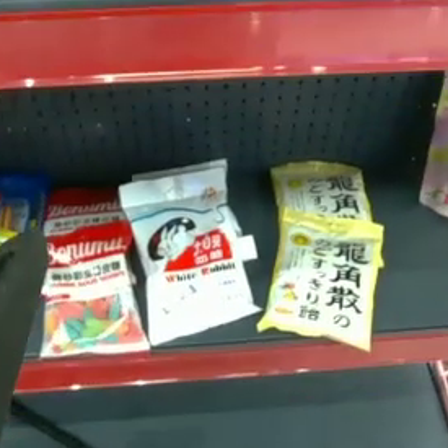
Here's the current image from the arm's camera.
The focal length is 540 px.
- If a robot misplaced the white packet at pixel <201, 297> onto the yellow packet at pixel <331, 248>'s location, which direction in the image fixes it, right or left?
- left
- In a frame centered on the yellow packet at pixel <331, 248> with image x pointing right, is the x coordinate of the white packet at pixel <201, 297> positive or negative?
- negative
